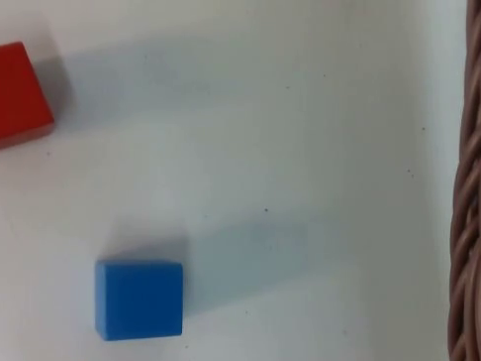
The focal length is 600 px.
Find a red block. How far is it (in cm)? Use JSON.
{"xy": [18, 93], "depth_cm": 21.1}
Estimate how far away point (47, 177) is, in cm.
24.1
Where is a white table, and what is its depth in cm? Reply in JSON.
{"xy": [308, 149], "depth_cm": 29.1}
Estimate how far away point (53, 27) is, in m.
0.24
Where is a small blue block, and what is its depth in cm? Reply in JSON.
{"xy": [140, 299], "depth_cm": 23.0}
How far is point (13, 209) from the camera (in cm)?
23.6
